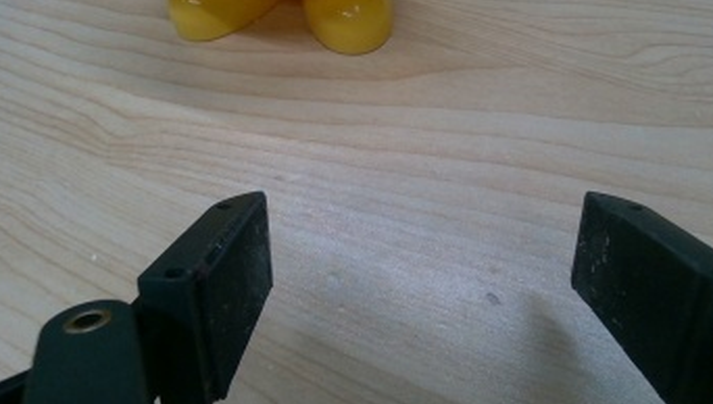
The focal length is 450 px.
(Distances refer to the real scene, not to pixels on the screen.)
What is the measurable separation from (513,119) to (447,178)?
3.2cm

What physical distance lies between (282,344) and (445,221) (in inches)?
2.14

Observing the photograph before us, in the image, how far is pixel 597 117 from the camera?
0.141 metres

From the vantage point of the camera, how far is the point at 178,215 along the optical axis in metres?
0.138

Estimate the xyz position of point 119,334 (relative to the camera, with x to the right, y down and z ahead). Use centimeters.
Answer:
(-3.1, 1.8, 6.2)

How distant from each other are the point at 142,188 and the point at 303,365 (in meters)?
0.077

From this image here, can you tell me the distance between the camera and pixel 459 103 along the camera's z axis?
5.91 inches

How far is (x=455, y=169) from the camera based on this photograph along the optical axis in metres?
0.136

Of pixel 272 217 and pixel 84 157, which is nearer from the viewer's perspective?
pixel 272 217

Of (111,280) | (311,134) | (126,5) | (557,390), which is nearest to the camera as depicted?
(557,390)

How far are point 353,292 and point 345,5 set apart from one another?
0.099 metres

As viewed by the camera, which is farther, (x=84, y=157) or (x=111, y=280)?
(x=84, y=157)

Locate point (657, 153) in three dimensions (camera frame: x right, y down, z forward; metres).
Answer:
(0.092, -0.015, 0.132)

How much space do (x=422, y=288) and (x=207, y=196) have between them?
0.070 meters

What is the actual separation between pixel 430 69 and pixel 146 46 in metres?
0.112

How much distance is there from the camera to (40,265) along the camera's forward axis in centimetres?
13.4

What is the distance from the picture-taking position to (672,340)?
67mm

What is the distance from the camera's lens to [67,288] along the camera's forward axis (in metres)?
0.129

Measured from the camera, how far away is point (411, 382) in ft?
0.346

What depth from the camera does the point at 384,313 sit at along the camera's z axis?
115 mm

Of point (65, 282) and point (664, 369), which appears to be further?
point (65, 282)

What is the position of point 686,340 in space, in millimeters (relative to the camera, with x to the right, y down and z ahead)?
(50, 21, 65)

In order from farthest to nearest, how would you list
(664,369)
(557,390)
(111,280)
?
(111,280), (557,390), (664,369)
